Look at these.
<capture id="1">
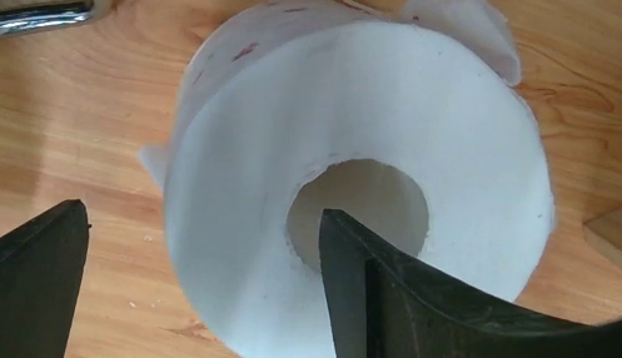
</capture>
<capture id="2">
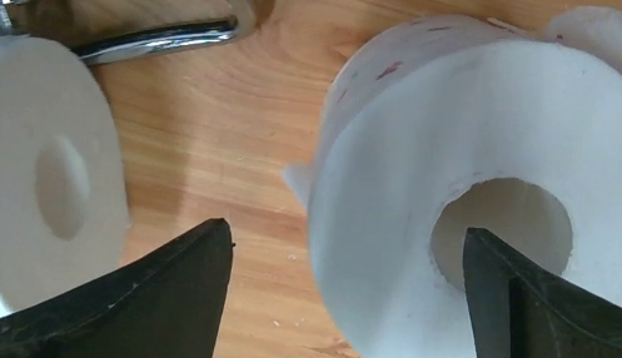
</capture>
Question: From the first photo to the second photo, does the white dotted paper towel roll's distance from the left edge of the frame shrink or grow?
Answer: Grow

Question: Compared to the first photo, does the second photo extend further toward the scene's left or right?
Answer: Left

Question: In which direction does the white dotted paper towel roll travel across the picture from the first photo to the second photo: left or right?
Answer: Right

